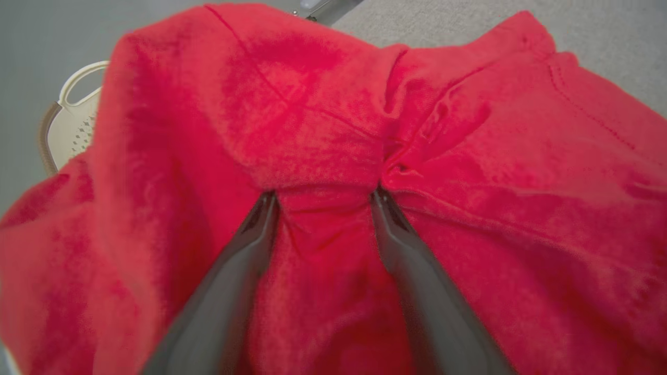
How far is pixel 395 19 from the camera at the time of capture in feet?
0.570

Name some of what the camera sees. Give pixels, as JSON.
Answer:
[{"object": "pale basket", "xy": [68, 120]}, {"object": "red garment", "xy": [495, 172]}]

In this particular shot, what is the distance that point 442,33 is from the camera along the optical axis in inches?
6.02

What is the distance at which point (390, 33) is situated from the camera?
0.169 meters

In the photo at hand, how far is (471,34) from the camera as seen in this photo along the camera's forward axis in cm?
14.8
